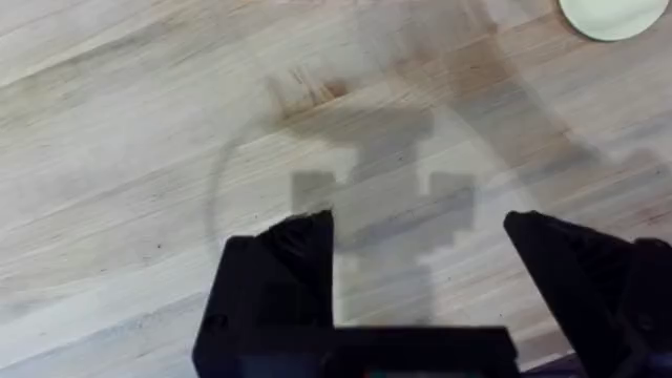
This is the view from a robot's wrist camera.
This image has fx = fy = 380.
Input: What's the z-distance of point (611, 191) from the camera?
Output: 40.9 cm.
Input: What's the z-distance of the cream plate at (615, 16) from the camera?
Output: 38.3 cm.
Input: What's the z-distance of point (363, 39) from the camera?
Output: 39.1 cm.
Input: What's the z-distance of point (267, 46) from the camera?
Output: 39.1 cm.
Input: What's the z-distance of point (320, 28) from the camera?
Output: 38.9 cm.
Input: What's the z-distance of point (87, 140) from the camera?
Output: 40.0 cm.
